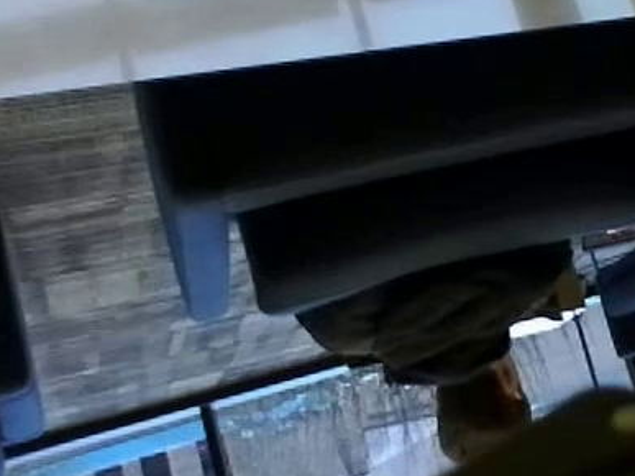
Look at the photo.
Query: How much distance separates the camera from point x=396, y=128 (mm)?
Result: 1937 mm
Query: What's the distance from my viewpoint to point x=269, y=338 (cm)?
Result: 609 cm
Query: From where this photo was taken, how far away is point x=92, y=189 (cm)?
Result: 361 cm
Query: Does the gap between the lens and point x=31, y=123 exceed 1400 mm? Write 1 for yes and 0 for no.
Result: 1
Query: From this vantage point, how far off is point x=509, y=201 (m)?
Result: 2.08 m
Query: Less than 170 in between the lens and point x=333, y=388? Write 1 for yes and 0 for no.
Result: 0
